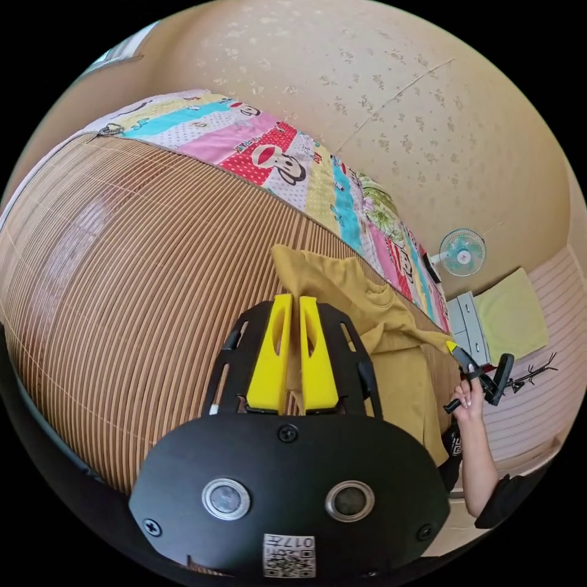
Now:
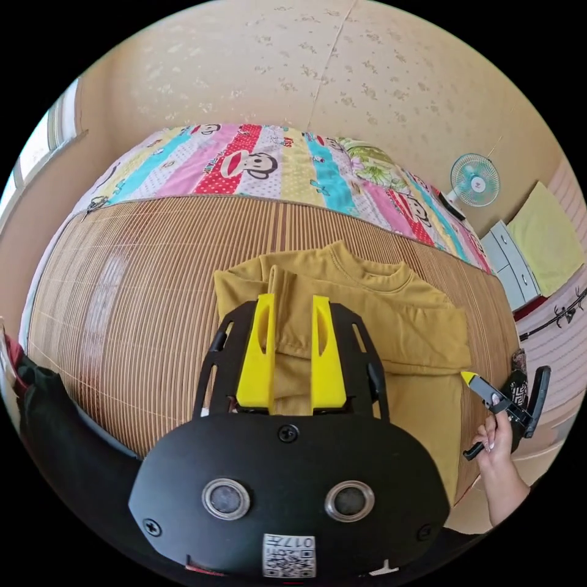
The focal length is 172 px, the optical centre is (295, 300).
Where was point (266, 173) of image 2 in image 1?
[294, 180]
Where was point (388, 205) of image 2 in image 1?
[385, 252]
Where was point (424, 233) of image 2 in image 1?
[406, 287]
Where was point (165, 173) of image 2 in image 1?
[194, 131]
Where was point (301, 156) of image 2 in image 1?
[326, 177]
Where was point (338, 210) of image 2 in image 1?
[349, 243]
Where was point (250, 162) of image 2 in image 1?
[281, 162]
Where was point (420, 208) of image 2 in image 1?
[408, 263]
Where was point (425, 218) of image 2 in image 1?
[410, 274]
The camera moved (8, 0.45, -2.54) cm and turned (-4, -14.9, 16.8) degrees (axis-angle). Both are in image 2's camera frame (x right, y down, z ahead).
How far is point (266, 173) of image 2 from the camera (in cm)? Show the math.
In image 1: (294, 180)
Lens distortion: too large to triangulate
Depth by eye ≈ 40.1 cm
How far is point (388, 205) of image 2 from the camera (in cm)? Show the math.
In image 1: (385, 252)
Lens distortion: too large to triangulate
Depth by eye ≈ 50.6 cm
